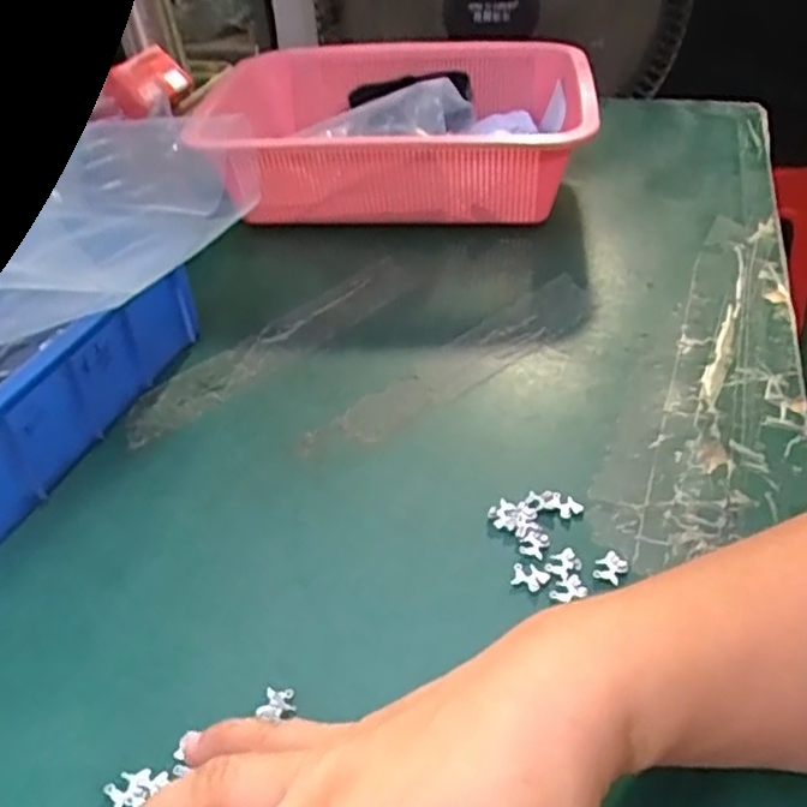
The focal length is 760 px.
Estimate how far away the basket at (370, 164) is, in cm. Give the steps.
Endpoints: (190, 132), (597, 132)
Actual span ≈ 32.6 cm
Apparent span = 597 - 190 = 407 px
Distance from the camera = focal length * actual span / apparent span = 760 * 32.6 / 407 = 60.9 cm
